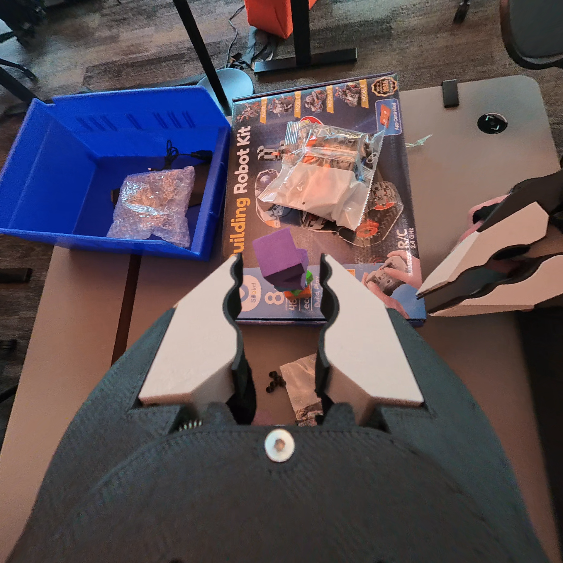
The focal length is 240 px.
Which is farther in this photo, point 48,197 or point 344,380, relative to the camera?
point 48,197

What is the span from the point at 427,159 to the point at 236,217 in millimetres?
277

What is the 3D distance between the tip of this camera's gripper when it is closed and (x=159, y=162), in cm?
38.7

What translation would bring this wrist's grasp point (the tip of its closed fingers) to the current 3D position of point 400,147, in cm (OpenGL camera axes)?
(14.0, 14.1, -12.5)

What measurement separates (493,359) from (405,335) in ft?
0.903

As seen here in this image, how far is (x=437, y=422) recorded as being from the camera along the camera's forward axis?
5.7 centimetres

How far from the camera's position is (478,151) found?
0.319 m

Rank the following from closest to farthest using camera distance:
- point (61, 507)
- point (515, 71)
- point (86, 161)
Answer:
point (61, 507) < point (86, 161) < point (515, 71)

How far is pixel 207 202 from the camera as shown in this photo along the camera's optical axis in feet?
1.036

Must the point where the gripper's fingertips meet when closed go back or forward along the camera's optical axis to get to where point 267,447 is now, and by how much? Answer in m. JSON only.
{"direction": "back", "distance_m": 0.102}

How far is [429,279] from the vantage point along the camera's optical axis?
0.197 meters

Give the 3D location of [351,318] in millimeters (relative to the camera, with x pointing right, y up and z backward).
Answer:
(26, -13, -87)

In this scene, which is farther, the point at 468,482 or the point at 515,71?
the point at 515,71

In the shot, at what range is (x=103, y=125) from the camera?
1.217ft

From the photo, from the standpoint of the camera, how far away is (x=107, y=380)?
66 mm

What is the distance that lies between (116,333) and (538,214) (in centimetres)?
48.6

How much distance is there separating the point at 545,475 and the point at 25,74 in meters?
3.066

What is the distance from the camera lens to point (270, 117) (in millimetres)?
320

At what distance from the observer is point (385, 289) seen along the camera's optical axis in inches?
9.60

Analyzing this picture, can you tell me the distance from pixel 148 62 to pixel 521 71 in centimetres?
209.1

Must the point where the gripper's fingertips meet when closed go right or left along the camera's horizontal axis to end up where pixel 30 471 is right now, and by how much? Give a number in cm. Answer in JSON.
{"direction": "left", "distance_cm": 34.8}

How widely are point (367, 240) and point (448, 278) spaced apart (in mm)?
93

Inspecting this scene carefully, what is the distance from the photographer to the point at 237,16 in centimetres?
151.6

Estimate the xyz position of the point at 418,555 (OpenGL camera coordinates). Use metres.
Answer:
(0.021, -0.043, -0.037)

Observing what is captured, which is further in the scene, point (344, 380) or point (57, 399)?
point (57, 399)

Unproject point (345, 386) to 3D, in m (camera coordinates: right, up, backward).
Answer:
(0.018, -0.029, -0.066)

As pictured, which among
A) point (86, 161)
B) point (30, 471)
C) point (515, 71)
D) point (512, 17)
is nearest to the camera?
point (512, 17)
